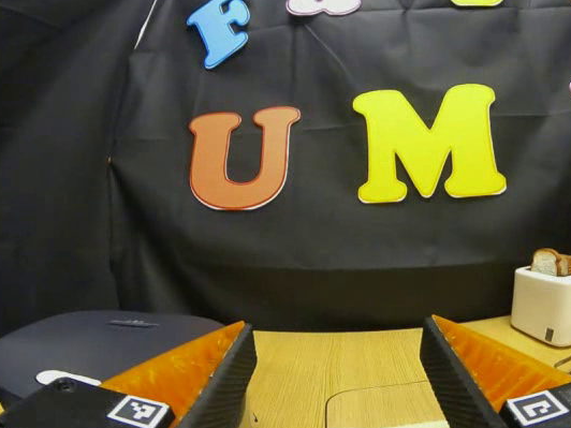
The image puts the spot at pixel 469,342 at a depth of 11 cm.
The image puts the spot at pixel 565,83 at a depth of 54 cm.
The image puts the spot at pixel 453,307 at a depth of 70 cm.
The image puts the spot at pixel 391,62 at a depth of 71 cm.
